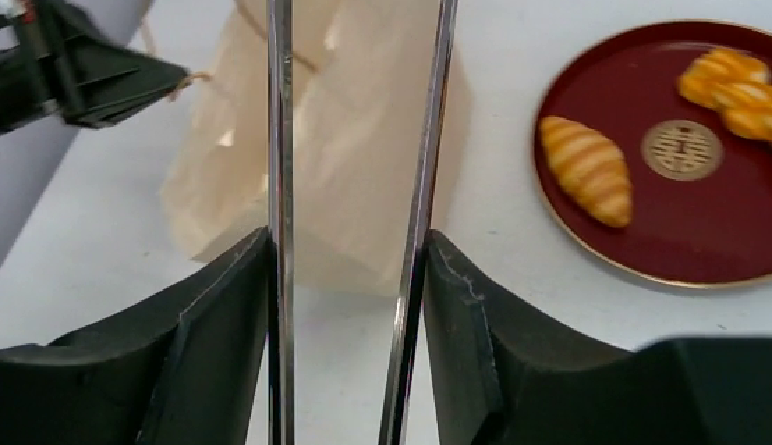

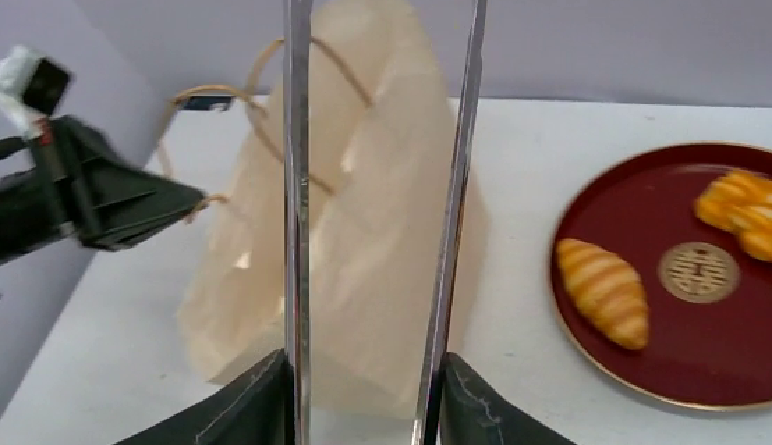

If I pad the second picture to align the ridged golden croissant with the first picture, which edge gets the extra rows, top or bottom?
bottom
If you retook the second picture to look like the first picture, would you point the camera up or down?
down
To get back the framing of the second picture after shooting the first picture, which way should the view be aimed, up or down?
up
